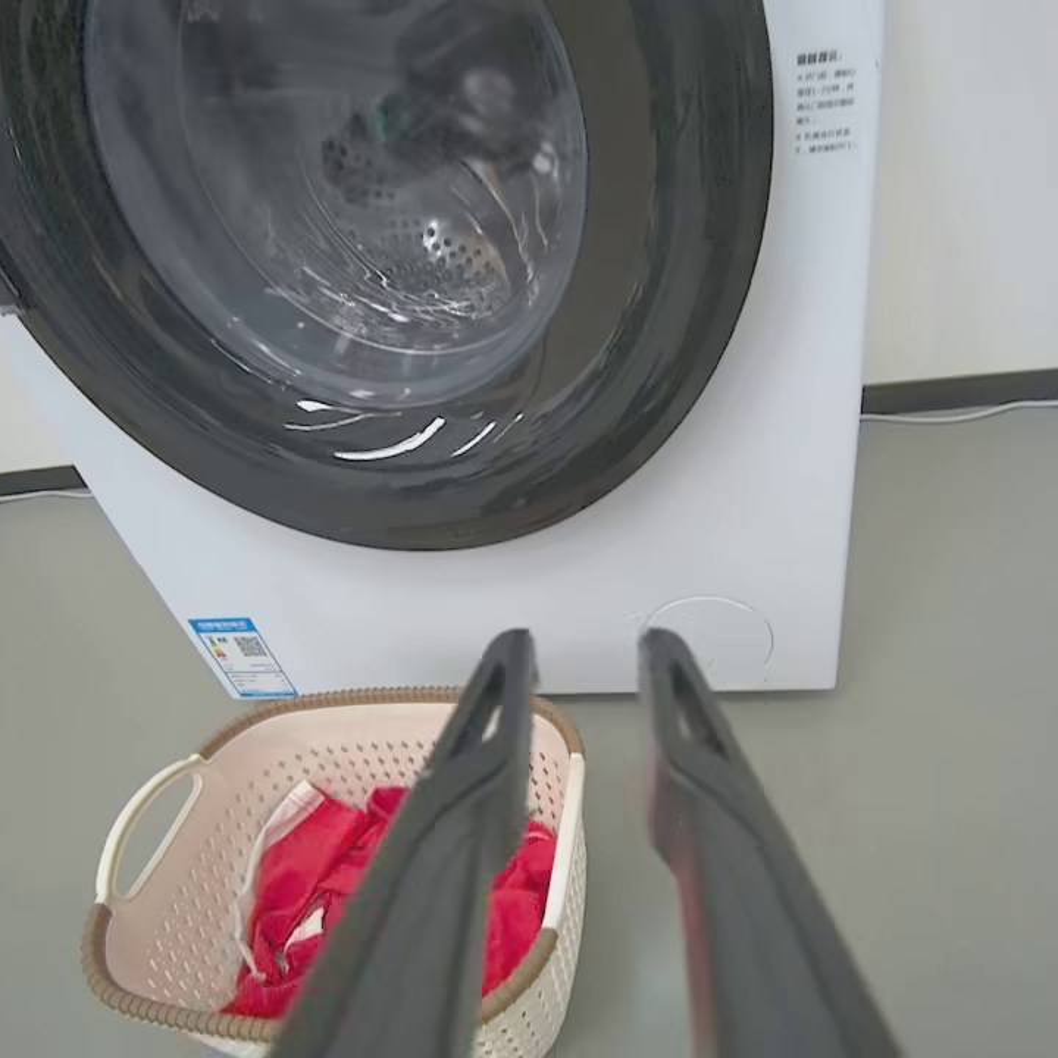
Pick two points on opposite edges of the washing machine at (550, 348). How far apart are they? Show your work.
Real size ≈ 60.1 cm
Opposite edges: (18, 348), (861, 348)
Size in the image = 861 - 18 = 843 px
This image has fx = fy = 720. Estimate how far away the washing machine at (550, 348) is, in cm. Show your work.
Distance from the camera = focal length · real size / size in the image = 720 · 60.1 / 843 = 51.3 cm
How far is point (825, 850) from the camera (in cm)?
54.5
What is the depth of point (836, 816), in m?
0.564
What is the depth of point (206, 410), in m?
0.524
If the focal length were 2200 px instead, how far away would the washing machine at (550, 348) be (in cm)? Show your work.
Distance from the camera = focal length · real size / size in the image = 2200 · 60.1 / 843 = 156.8 cm
